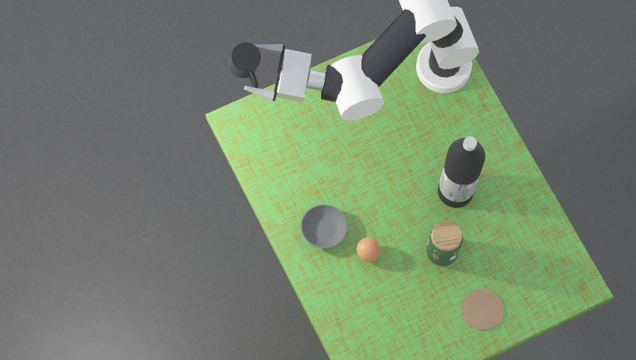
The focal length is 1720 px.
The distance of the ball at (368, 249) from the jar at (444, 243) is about 0.18 m.
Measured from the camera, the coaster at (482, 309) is 4.08 m away.
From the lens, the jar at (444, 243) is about 4.02 m away.
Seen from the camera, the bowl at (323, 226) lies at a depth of 4.15 m.
